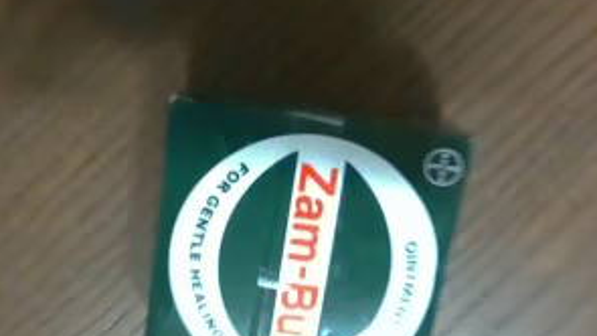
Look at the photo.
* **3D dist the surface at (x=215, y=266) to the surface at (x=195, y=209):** 0.5 inches
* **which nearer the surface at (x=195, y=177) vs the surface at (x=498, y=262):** The surface at (x=195, y=177)
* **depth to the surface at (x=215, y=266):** 5.2 inches
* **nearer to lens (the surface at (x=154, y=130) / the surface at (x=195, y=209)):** The surface at (x=195, y=209)
